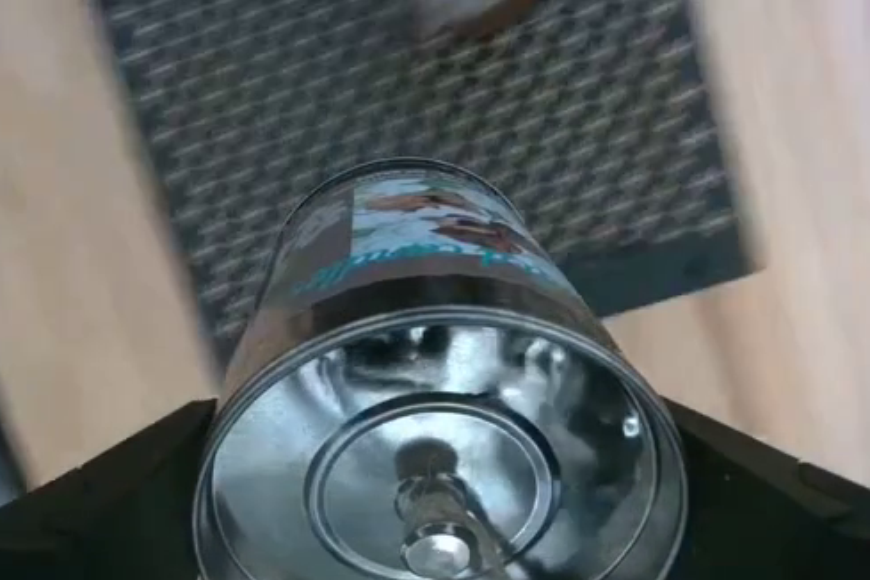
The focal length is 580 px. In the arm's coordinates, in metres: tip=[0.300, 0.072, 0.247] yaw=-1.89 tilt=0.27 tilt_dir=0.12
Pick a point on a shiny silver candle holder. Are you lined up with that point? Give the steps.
Shiny silver candle holder: pixel (440, 449)
Spot straight below the gripper: (420, 418)
Error right in the image ~ 0.003 m
Error up in the image ~ 0.002 m
Image right, in the arm's axes = (cos(yaw), sin(yaw)) = (cos(-1.89), sin(-1.89)) = (-0.314, -0.949)
Image up, in the arm's axes = (-sin(yaw), cos(yaw)) = (0.949, -0.314)
Move = error right * image right + error up * image up = 0.003 * (-0.314, -0.949) + 0.002 * (0.949, -0.314) = (0.001, -0.003) m
Goal = tip + move = (0.300, 0.072) + (0.001, -0.003) = (0.301, 0.069) m
Length of the move = sqrt(0.001**2 + (-0.003)**2) = 0.003 m
Lined up (within 0.02 m)? 0.003 < 0.02, so yes
